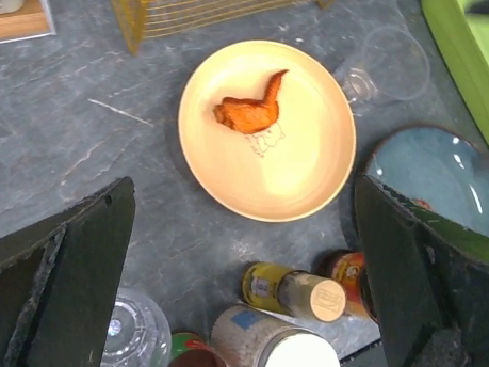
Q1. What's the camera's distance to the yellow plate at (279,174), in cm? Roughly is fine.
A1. I'd estimate 46 cm.

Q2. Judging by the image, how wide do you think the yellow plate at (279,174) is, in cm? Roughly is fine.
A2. 20 cm wide.

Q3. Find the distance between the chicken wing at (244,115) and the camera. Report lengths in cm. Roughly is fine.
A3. 44 cm, roughly.

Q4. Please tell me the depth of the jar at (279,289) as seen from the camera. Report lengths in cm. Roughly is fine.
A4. 33 cm from the camera.

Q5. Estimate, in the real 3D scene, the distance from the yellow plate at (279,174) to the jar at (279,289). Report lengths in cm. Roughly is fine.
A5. Looks like 15 cm.

